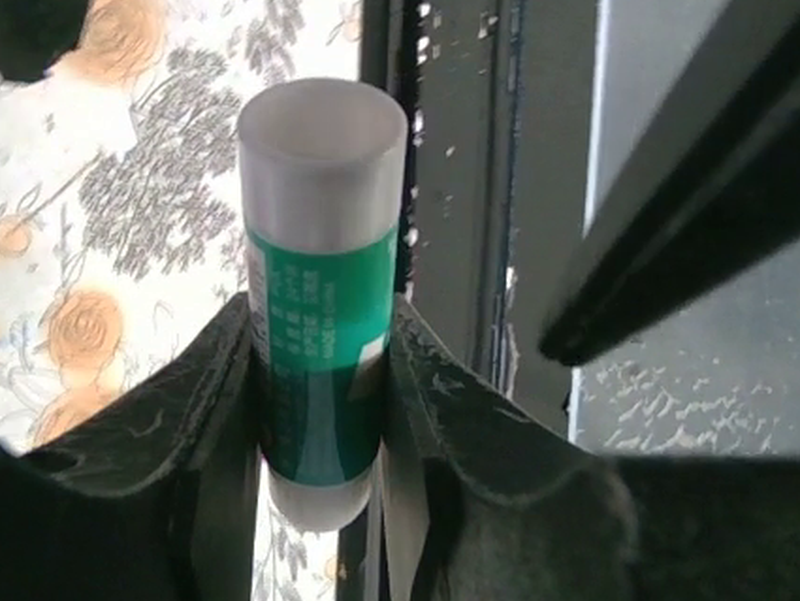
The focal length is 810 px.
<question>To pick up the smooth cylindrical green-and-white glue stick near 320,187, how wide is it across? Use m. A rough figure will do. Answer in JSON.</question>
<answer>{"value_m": 0.02}</answer>
